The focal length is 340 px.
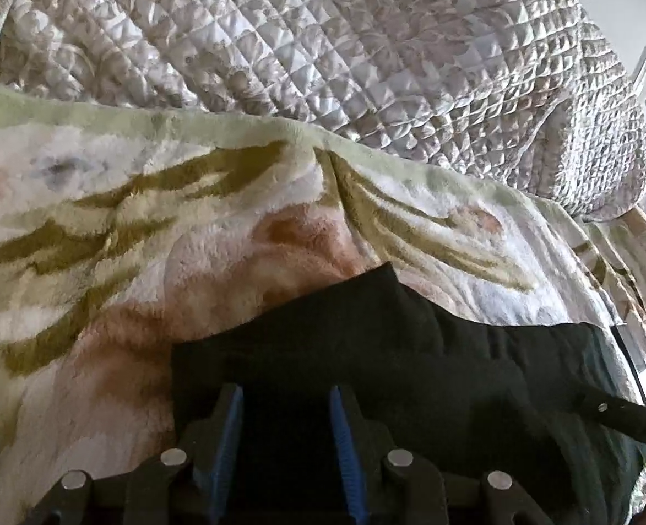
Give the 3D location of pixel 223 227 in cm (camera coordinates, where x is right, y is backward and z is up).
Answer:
(-6.0, -20.0, 2.2)

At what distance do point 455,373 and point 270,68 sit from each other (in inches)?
13.64

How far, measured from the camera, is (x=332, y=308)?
0.153 metres

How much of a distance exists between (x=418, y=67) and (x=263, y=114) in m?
0.206

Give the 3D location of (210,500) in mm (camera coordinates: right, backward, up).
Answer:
(-24, -58, -52)

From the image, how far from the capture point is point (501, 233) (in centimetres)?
36.6

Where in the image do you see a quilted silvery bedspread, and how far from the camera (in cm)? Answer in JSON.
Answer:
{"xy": [317, 36], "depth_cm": 33.1}

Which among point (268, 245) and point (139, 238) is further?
point (268, 245)

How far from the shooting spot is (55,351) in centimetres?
10.9

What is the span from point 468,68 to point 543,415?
0.407 meters

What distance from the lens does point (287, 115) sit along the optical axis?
37.0 cm

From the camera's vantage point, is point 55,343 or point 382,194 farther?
point 382,194

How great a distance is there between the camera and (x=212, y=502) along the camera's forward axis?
2.26 inches

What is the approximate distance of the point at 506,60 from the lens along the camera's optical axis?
0.354 meters

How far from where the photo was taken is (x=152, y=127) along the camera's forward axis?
0.870 feet

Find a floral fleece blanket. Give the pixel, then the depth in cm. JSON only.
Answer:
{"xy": [69, 256], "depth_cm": 14.2}

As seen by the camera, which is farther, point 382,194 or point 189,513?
point 382,194

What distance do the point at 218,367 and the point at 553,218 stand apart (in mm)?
612

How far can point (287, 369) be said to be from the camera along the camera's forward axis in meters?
0.124
